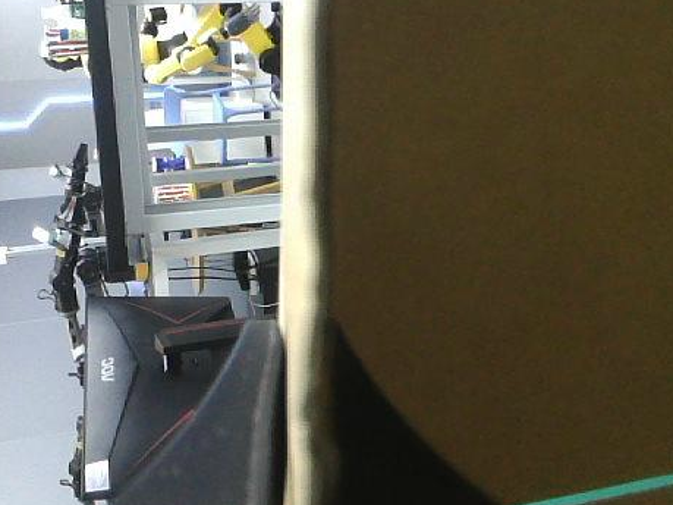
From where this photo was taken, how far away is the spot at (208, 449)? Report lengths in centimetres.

8.1

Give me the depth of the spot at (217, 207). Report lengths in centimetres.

219.2

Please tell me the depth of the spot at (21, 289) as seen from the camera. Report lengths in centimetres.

437.3

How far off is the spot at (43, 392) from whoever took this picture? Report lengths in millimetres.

3719

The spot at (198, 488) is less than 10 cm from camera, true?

yep

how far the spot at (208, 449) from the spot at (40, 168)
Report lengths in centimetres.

566.9

